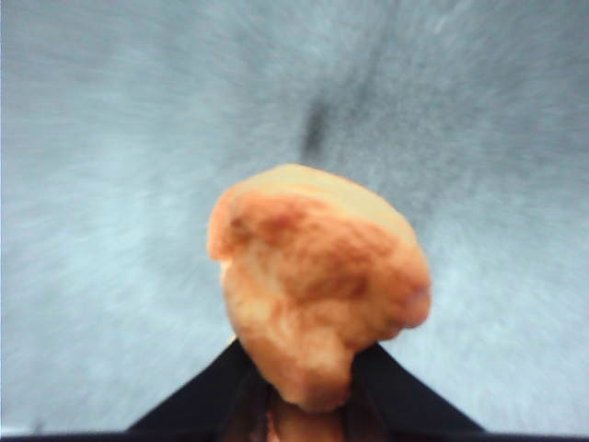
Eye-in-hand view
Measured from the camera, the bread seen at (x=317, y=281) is 7.9 cm away.
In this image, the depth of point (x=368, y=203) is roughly 9.4 cm.
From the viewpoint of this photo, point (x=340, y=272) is 7.9 cm away.
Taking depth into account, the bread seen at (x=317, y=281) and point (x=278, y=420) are 3.5 cm apart.
